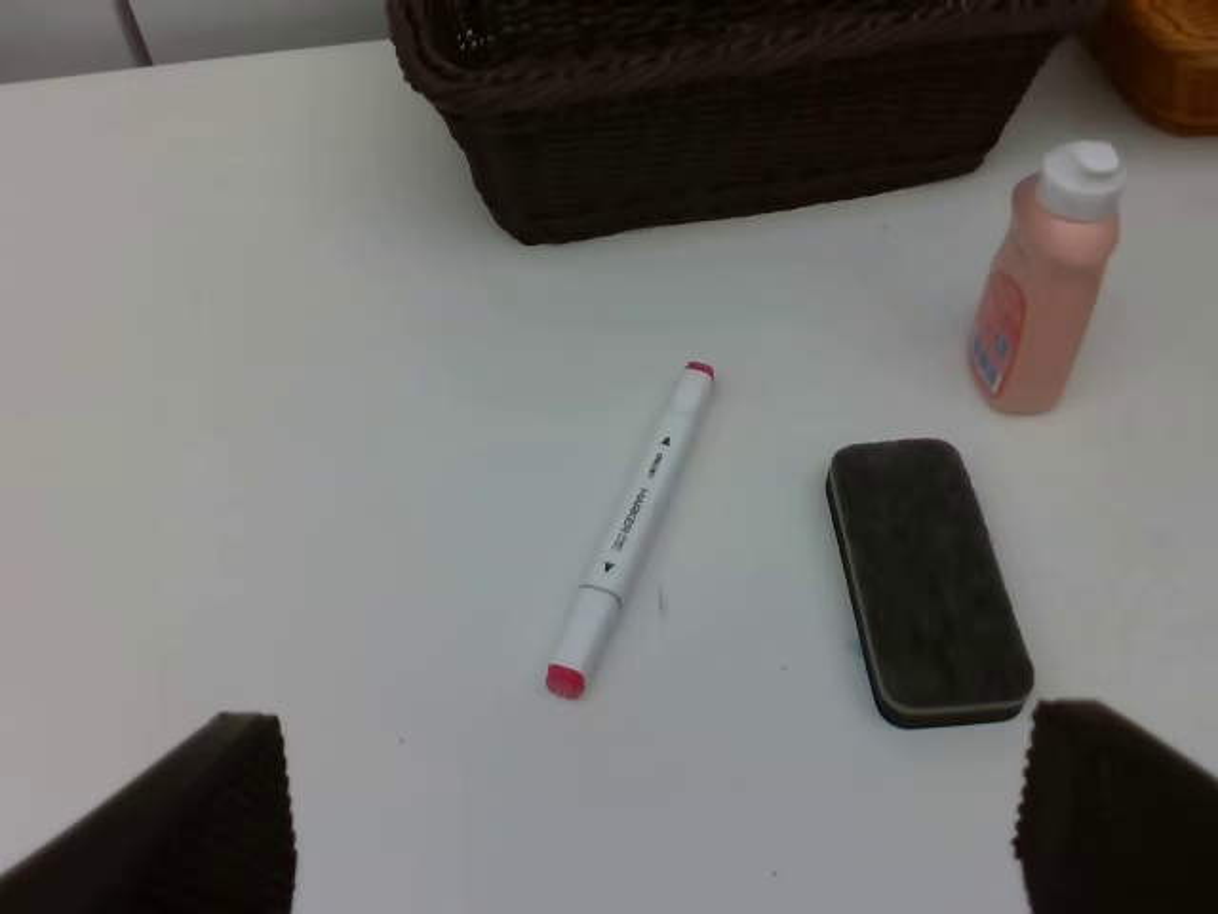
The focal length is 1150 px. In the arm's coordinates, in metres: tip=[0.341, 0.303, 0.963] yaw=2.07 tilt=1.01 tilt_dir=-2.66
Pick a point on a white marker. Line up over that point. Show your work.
White marker: pixel (632, 532)
Going straight down, the gripper lands: below the picture
Error right in the picture ≈ 0.007 m
Error up in the picture ≈ 0.189 m
Picture right, in the arm's axes = (cos(yaw), sin(yaw)) = (cos(2.07), sin(2.07)) = (-0.479, 0.878)
Picture up, in the arm's axes = (-sin(yaw), cos(yaw)) = (-0.878, -0.479)
Move = error right × picture right + error up × picture up = 0.007 × (-0.479, 0.878) + 0.189 × (-0.878, -0.479) = (-0.169, -0.084) m
New position = tip + move = (0.341, 0.303) + (-0.169, -0.084) = (0.172, 0.219) m
Length of the move = √((-0.169)² + (-0.084)²) = 0.189 m
Lined up before the move (within 0.02 m)? 0.189 ≥ 0.02, so no
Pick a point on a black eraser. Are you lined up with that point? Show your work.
Black eraser: pixel (927, 581)
Going straight down, the gripper lands: below the picture
Error right in the picture ≈ 0.114 m
Error up in the picture ≈ 0.160 m
Picture right, in the arm's axes = (cos(yaw), sin(yaw)) = (cos(2.07), sin(2.07)) = (-0.479, 0.878)
Picture up, in the arm's axes = (-sin(yaw), cos(yaw)) = (-0.878, -0.479)
Move = error right × picture right + error up × picture up = 0.114 × (-0.479, 0.878) + 0.160 × (-0.878, -0.479) = (-0.195, 0.023) m
New position = tip + move = (0.341, 0.303) + (-0.195, 0.023) = (0.146, 0.326) m
Length of the move = √((-0.195)² + 0.023²) = 0.196 m
Lined up (within 0.02 m)? 0.196 ≥ 0.02, so no
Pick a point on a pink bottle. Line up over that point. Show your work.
Pink bottle: pixel (1041, 286)
Going straight down, the gripper lands: below the picture
Error right in the picture ≈ 0.158 m
Error up in the picture ≈ 0.252 m
Picture right, in the arm's axes = (cos(yaw), sin(yaw)) = (cos(2.07), sin(2.07)) = (-0.479, 0.878)
Picture up, in the arm's axes = (-sin(yaw), cos(yaw)) = (-0.878, -0.479)
Move = error right × picture right + error up × picture up = 0.158 × (-0.479, 0.878) + 0.252 × (-0.878, -0.479) = (-0.297, 0.018) m
New position = tip + move = (0.341, 0.303) + (-0.297, 0.018) = (0.044, 0.321) m
Length of the move = √((-0.297)² + 0.018²) = 0.298 m
Lined up before the move (within 0.02 m)? 0.298 ≥ 0.02, so no
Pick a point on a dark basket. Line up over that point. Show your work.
Dark basket: pixel (743, 115)
Going straight down, the gripper lands: below the picture
Error right in the picture ≈ 0.058 m
Error up in the picture ≈ 0.365 m
Picture right, in the arm's axes = (cos(yaw), sin(yaw)) = (cos(2.07), sin(2.07)) = (-0.479, 0.878)
Picture up, in the arm's axes = (-sin(yaw), cos(yaw)) = (-0.878, -0.479)
Move = error right × picture right + error up × picture up = 0.058 × (-0.479, 0.878) + 0.365 × (-0.878, -0.479) = (-0.348, -0.124) m
New position = tip + move = (0.341, 0.303) + (-0.348, -0.124) = (-0.007, 0.179) m
Length of the move = √((-0.348)² + (-0.124)²) = 0.369 m
Lined up before the move (within 0.02 m)? 0.369 ≥ 0.02, so no
